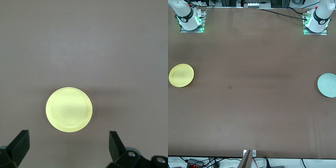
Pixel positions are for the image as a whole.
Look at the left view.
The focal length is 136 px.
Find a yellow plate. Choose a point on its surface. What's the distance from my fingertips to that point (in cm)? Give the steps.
Where the fingertips would meet: at (70, 133), depth ≈ 16.4 cm
Yellow plate: at (69, 109), depth ≈ 55.1 cm
Ahead = object depth - fingertip depth = 55.1 - 16.4 = 38.7 cm
Right of the fingertips ≈ -2.9 cm
Down from the fingertips ≈ 4.3 cm
Straight-line distance = √(ahead² + right² + down²) = √(38.7² + (-2.9)² + 4.3²) = 39.0 cm
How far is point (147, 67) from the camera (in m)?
0.534
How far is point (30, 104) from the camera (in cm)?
55.3
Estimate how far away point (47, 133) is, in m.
0.569
